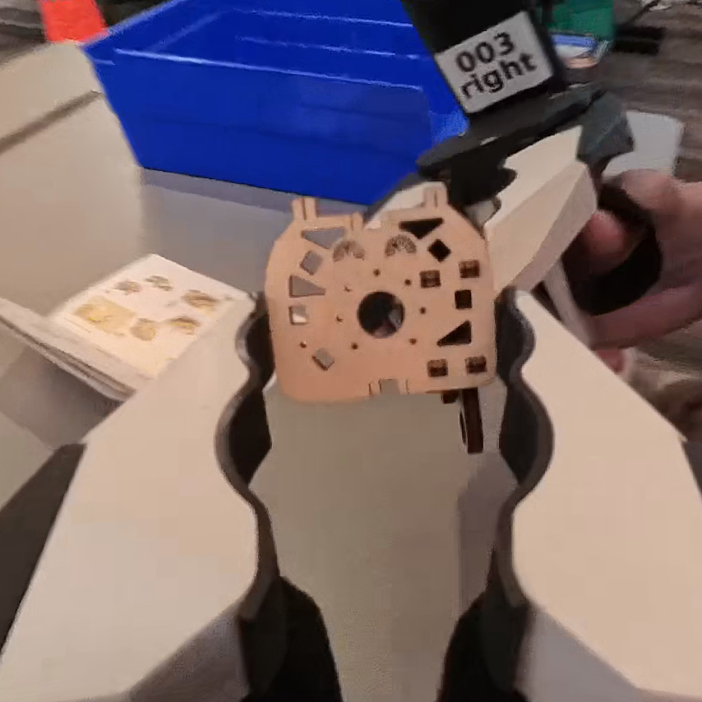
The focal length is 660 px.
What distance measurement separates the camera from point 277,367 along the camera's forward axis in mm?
131

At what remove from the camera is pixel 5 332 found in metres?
0.436

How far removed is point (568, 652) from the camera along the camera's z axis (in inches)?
2.57

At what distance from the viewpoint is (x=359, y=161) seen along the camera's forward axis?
0.504 m

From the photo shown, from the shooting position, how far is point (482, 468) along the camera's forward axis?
0.328 meters

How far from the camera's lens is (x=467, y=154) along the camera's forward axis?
24.8 cm

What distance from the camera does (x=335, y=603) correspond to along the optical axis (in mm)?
280
